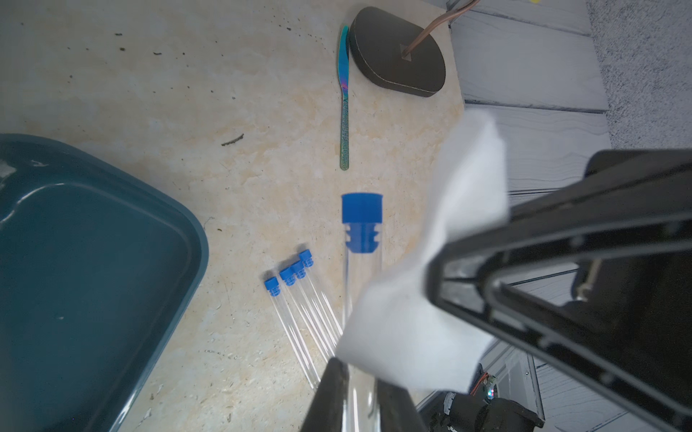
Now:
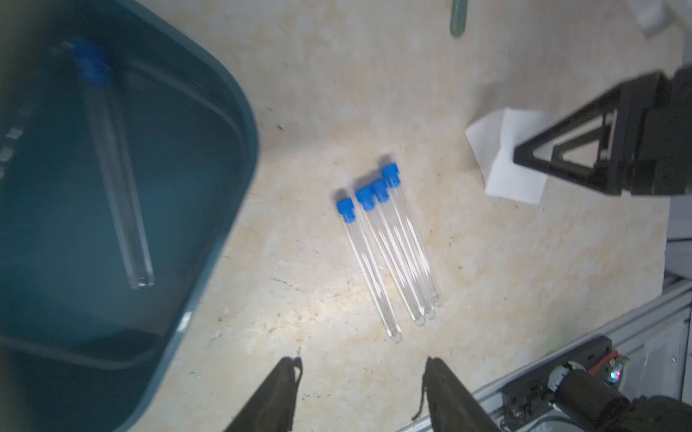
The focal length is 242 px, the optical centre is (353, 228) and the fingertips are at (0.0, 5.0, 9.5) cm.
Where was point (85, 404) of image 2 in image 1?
out of view
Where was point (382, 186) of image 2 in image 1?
[300, 266]
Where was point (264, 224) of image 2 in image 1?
[202, 304]
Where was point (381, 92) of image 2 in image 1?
[296, 203]
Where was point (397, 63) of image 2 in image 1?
[306, 185]
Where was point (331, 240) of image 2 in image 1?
[260, 311]
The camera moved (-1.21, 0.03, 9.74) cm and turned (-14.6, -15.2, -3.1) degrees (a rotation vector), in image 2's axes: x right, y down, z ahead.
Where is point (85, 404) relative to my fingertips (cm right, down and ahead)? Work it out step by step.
Same point in image 1: out of view, so can't triangulate
Depth ≈ 18.0 cm
Right of the camera ≈ -20.1 cm
Down from the camera ≈ 12.2 cm
Offset = (right, down, depth) - fingertips = (-20.1, 12.2, 18.0) - (0.0, 5.0, 9.5) = (-20.1, 7.2, 8.5) cm
Is that point where the fingertips would close? no
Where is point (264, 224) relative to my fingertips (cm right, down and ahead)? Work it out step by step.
Same point in image 1: (202, 304)
Lens distortion: small
Corrected for the turn = (202, 304) rotated by (14.6, 15.2, 3.1) degrees = (282, 230)
Parallax in x = 282 - 264 = 18 px
Pixels from centre = 282 - 353 = -71 px
Depth = (focal length · move right - pixels from centre · move ahead) / parallax = (242 · (-1.21) - (-71) · 9.74) / 18 = (-292.82 - (-691.54)) / 18 = 398.72 / 18 = 22.2 cm
Right of the camera = (x - centre x) · depth / focal length = (264 - 353) · 22.2 / 242 = -8.2 cm
Down from the camera = (y - centre y) · depth / focal length = (224 - 228) · 22.2 / 242 = -0.4 cm
Offset = (right, down, depth) - fingertips = (-8.2, -0.4, 22.2) - (0.0, 5.0, 9.5) = (-8.2, -5.4, 12.7) cm
Is that point where the fingertips would close? no
